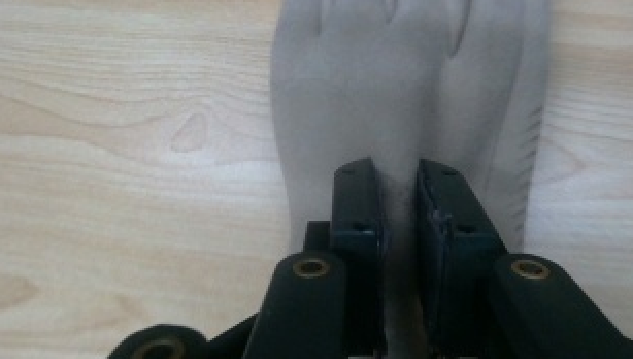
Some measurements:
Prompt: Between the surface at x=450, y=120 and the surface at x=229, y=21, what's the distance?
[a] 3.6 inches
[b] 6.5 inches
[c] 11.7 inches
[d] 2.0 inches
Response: [a] 3.6 inches

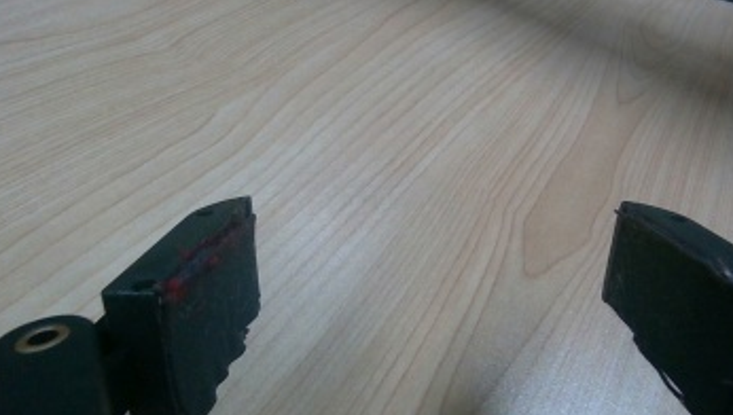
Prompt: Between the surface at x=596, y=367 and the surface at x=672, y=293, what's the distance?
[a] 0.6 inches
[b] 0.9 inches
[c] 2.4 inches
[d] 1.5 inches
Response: [c] 2.4 inches

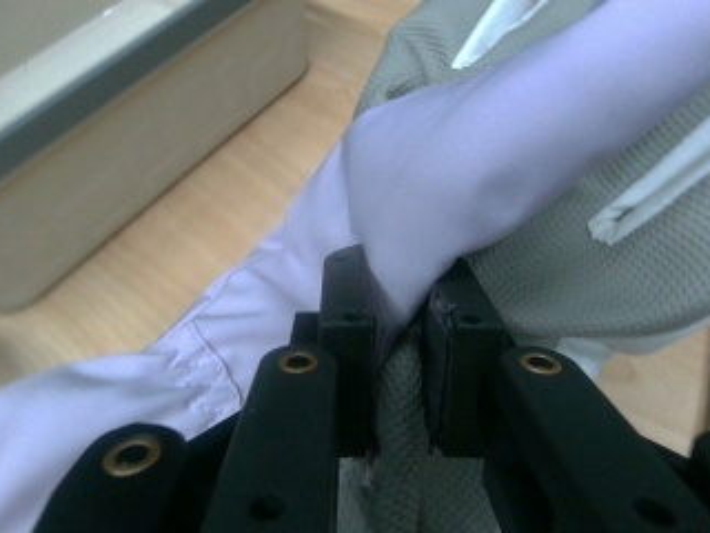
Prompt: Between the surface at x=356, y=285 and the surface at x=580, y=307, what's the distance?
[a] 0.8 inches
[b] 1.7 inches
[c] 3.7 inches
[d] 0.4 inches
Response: [b] 1.7 inches

